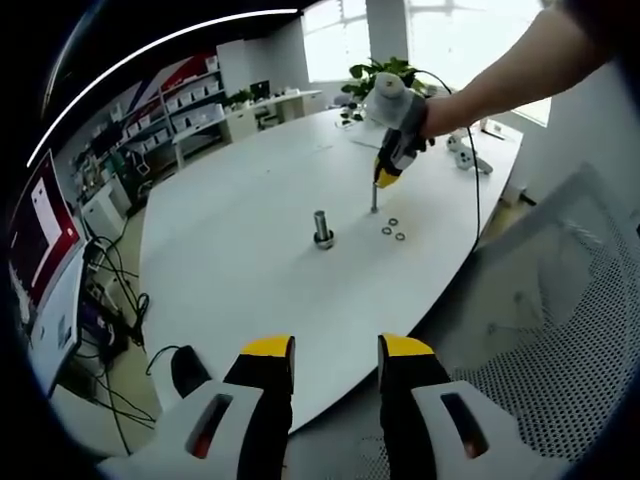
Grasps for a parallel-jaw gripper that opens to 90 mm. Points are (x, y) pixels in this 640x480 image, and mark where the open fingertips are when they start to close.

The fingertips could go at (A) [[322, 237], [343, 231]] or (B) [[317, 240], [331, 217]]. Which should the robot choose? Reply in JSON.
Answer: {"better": "B", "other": "slips"}

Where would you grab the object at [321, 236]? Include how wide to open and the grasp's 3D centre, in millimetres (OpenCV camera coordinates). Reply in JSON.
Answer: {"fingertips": [[307, 236], [338, 222]], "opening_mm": 59, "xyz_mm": [-17, -23, 352]}

